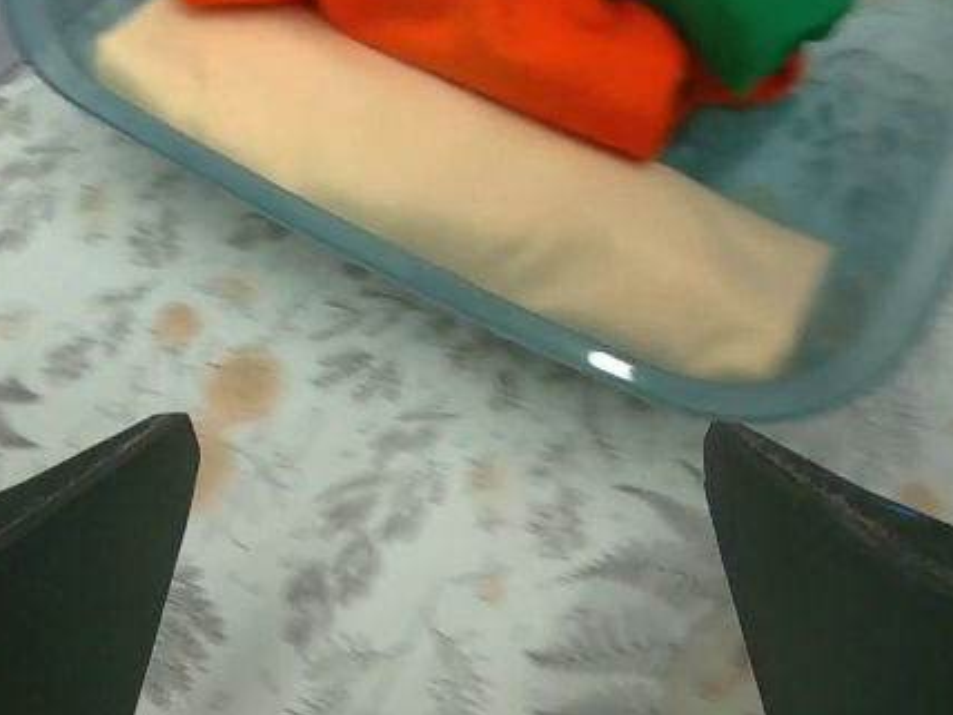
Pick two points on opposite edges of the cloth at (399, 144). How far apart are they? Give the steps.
True span ≈ 27.1 cm
Edge pixels: (129, 17), (798, 333)
Span in the image = √((798 − 129)² + (333 − 17)²) = 740 px
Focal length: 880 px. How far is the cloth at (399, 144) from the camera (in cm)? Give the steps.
Depth = focal length × true span / span in the image = 880 × 27.1 / 740 = 32.2 cm
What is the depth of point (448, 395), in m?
0.35
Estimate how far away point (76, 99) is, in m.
0.30
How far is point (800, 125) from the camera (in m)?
0.40
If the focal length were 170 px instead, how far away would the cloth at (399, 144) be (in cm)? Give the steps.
Depth = focal length × true span / span in the image = 170 × 27.1 / 740 = 6.2 cm
